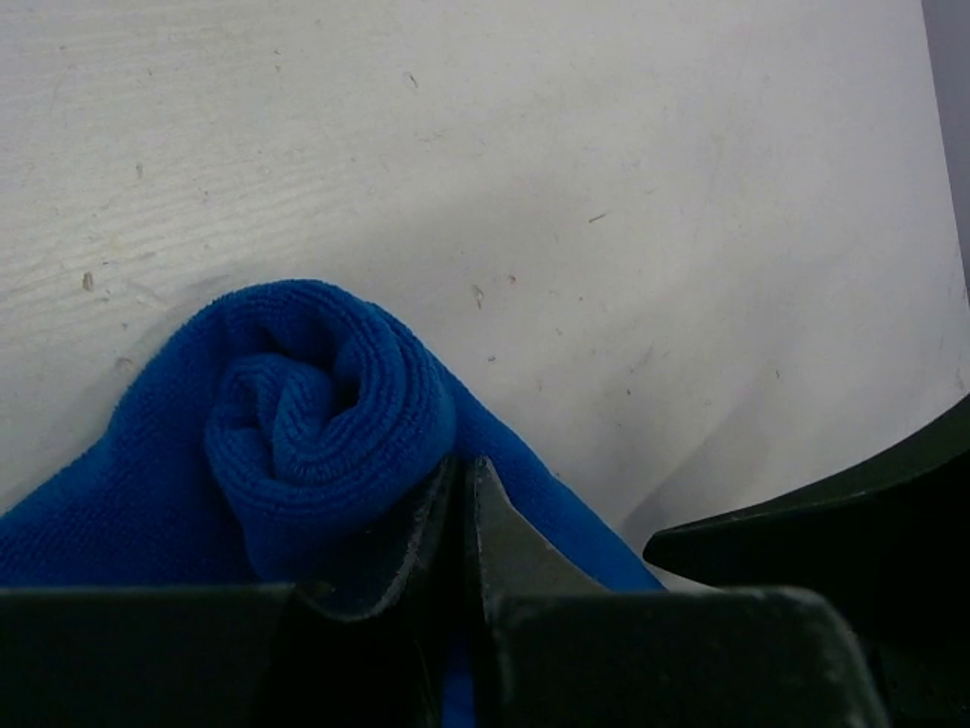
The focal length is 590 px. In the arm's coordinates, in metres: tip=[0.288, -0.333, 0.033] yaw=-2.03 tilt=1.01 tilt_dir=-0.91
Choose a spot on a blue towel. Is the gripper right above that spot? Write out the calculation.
Blue towel: pixel (294, 410)
Where the gripper would land: (412, 456)
Offset right in the image: about -0.044 m
Offset up in the image: about 0.015 m
Image right, in the arm's axes = (cos(yaw), sin(yaw)) = (cos(-2.03), sin(-2.03)) = (-0.443, -0.896)
Image up, in the arm's axes = (-sin(yaw), cos(yaw)) = (0.896, -0.443)
Move = offset right * image right + offset up * image up = -0.044 * (-0.443, -0.896) + 0.015 * (0.896, -0.443) = (0.033, 0.033) m
New position = tip + move = (0.288, -0.333) + (0.033, 0.033) = (0.321, -0.300) m
Length of the move = sqrt(0.033^2 + 0.033^2) = 0.047 m
Lined up (within 0.02 m)? 0.047 >= 0.02, so no
